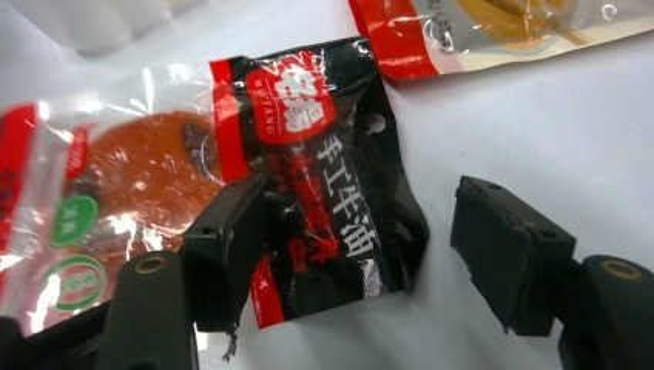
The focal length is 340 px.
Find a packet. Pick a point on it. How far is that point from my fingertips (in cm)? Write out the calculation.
Where the fingertips would meet: pixel (352, 204), depth ≈ 11.2 cm
Packet: pixel (437, 37), depth ≈ 13.0 cm
Forward = object depth − fingertip depth = 13.0 − 11.2 = 1.8 cm
Right of the fingertips ≈ 3.5 cm
Down from the fingertips ≈ -6.4 cm
Distance = √(forward² + right² + down²) = √(1.8² + 3.5² + (-6.4)²) = 7.5 cm
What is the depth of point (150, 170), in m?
0.111
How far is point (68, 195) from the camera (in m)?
0.110
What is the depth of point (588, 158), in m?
0.114
